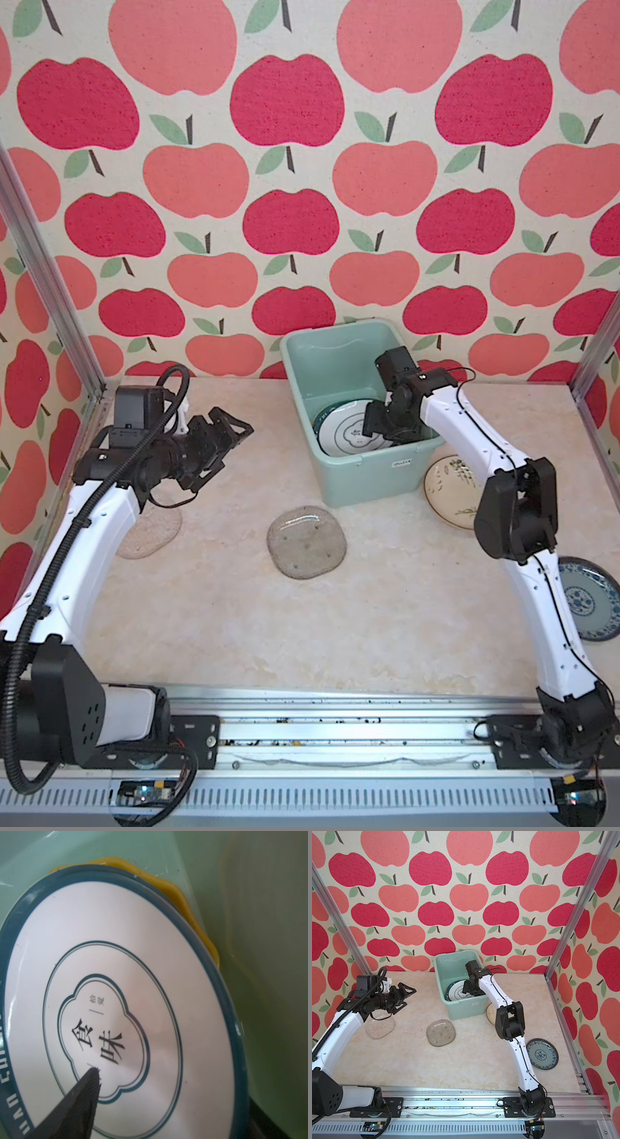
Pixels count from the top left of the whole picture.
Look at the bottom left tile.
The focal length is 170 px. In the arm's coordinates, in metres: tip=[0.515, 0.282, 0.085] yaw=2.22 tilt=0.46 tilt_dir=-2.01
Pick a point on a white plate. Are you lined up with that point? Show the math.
White plate: pixel (119, 990)
Where the gripper would land: (153, 1076)
Error right in the image ~ -0.020 m
Error up in the image ~ 0.044 m
Image right, in the arm's axes = (cos(yaw), sin(yaw)) = (cos(2.22), sin(2.22)) = (-0.605, 0.797)
Image up, in the arm's axes = (-sin(yaw), cos(yaw)) = (-0.797, -0.605)
Move = error right * image right + error up * image up = -0.020 * (-0.605, 0.797) + 0.044 * (-0.797, -0.605) = (-0.023, -0.043) m
Target = tip + move = (0.515, 0.282) + (-0.023, -0.043) = (0.492, 0.239) m
Distance to move = sqrt((-0.023)**2 + (-0.043)**2) = 0.049 m
Lined up (within 0.02 m)? 0.049 >= 0.02, so no
